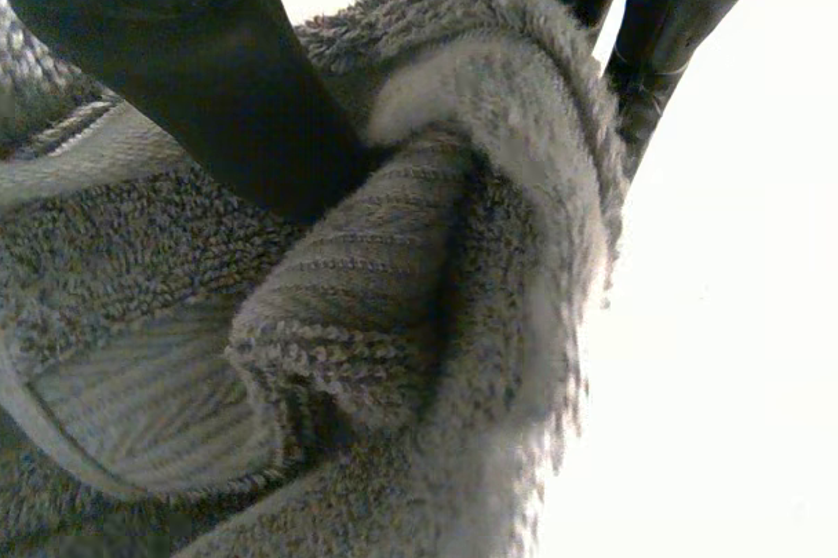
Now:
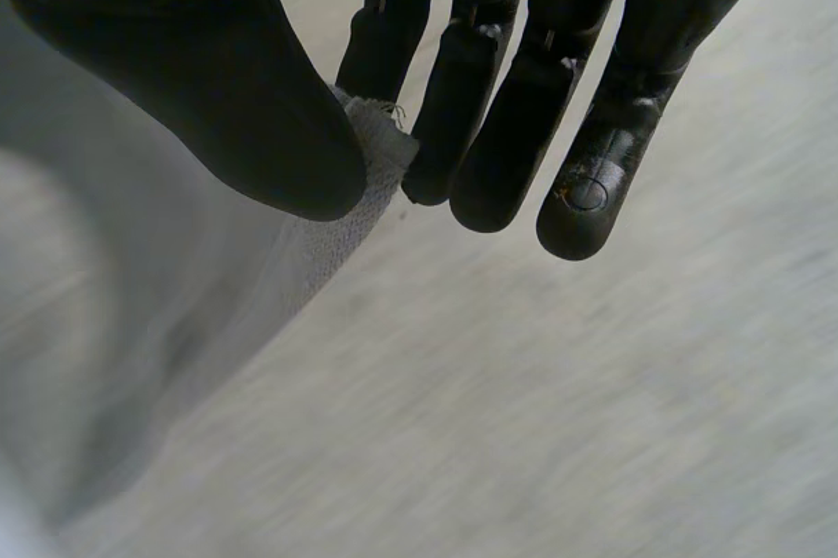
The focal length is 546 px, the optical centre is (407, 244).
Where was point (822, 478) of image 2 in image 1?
out of view
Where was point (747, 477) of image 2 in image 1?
out of view
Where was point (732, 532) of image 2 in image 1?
out of view
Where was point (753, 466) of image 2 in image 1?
out of view
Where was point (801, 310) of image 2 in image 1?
out of view
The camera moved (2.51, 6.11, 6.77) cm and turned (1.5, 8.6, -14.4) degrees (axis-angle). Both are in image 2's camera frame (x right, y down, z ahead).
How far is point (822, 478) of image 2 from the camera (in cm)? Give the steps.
In image 1: out of view, so can't triangulate
Estimated depth ≈ 57.5 cm
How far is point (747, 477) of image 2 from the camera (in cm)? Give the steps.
In image 1: out of view, so can't triangulate
Estimated depth ≈ 57.2 cm
